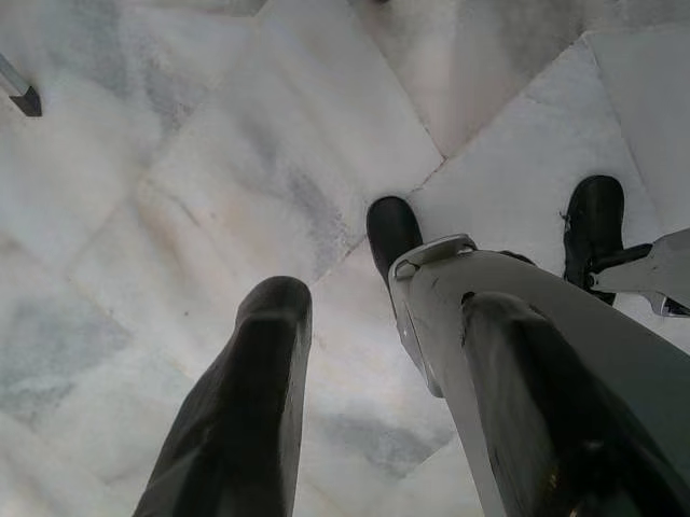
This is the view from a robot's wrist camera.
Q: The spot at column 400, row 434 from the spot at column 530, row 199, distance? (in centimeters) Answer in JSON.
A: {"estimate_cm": 39.9}
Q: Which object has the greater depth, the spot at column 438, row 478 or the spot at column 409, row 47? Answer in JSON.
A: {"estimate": "spot at column 438, row 478"}
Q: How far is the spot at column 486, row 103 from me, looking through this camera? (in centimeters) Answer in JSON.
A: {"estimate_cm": 58.2}
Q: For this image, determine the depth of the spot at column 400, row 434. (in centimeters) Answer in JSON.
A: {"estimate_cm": 67.9}
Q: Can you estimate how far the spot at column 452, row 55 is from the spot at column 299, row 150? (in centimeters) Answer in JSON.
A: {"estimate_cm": 23.5}
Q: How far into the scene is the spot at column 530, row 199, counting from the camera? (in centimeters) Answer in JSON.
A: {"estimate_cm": 60.4}
